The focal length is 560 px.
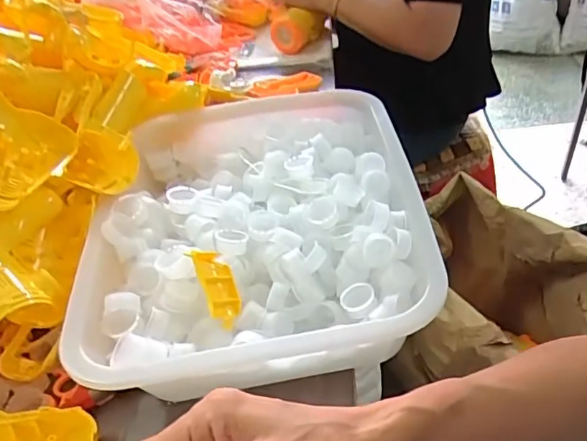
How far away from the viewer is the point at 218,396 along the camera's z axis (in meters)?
0.277

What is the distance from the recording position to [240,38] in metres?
1.073

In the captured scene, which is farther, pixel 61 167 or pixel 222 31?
pixel 222 31

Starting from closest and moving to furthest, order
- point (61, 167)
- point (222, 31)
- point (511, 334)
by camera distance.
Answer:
point (61, 167)
point (511, 334)
point (222, 31)

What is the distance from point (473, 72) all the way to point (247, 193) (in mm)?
853

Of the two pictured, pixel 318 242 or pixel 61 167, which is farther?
pixel 61 167

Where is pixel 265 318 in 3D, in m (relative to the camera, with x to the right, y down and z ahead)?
(-0.021, 0.085, 0.480)

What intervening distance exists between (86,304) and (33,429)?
103mm

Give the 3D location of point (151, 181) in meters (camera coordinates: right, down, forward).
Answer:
(-0.153, -0.040, 0.677)

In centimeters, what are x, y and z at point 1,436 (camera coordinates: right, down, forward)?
(-22.0, 16.9, 46.3)

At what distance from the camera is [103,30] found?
76.9cm

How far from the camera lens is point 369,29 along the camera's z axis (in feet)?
3.022

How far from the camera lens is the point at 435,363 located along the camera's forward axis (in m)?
0.703

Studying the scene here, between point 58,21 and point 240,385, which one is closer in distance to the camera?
point 240,385

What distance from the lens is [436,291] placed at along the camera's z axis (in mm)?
412

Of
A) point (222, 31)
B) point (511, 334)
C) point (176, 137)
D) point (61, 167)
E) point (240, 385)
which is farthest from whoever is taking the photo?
point (222, 31)

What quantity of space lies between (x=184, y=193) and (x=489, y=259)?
52.0cm

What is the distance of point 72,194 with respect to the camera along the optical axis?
0.635 metres

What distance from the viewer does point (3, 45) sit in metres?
0.677

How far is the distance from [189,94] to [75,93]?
0.119m

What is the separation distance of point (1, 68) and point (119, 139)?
135 mm

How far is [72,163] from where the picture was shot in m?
0.614

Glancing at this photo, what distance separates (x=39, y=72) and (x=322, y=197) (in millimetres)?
324
